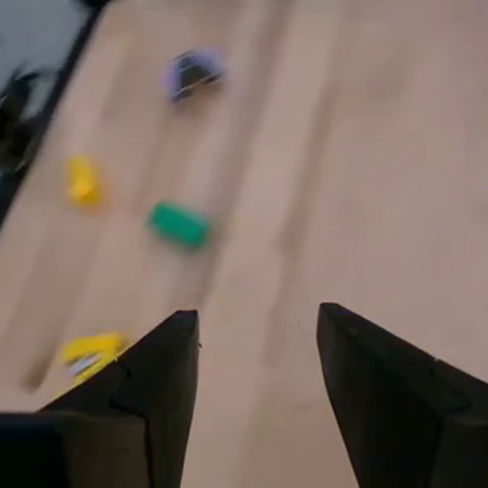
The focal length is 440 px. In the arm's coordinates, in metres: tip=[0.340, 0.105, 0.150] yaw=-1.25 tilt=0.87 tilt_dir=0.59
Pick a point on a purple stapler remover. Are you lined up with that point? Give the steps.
Purple stapler remover: pixel (194, 72)
Spot straight below the gripper: (318, 401)
Offset right in the image: about -0.065 m
Offset up in the image: about 0.238 m
Image right, in the arm's axes = (cos(yaw), sin(yaw)) = (cos(-1.25), sin(-1.25)) = (0.315, -0.949)
Image up, in the arm's axes = (-sin(yaw), cos(yaw)) = (0.949, 0.315)
Move = offset right * image right + offset up * image up = -0.065 * (0.315, -0.949) + 0.238 * (0.949, 0.315) = (0.205, 0.137) m
Target = tip + move = (0.340, 0.105) + (0.205, 0.137) = (0.545, 0.242) m
Distance to move = sqrt(0.205^2 + 0.137^2) = 0.247 m
Lined up (within 0.02 m)? 0.247 >= 0.02, so no
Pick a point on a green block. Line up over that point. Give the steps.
Green block: pixel (179, 222)
Spot straight below the gripper: (318, 401)
Offset right in the image: about -0.073 m
Offset up in the image: about 0.109 m
Image right, in the arm's axes = (cos(yaw), sin(yaw)) = (cos(-1.25), sin(-1.25)) = (0.315, -0.949)
Image up, in the arm's axes = (-sin(yaw), cos(yaw)) = (0.949, 0.315)
Move = offset right * image right + offset up * image up = -0.073 * (0.315, -0.949) + 0.109 * (0.949, 0.315) = (0.080, 0.104) m
Target = tip + move = (0.340, 0.105) + (0.080, 0.104) = (0.420, 0.209) m
Distance to move = sqrt(0.080^2 + 0.104^2) = 0.131 m
Lined up to begin with (within 0.02 m)? 0.131 >= 0.02, so no
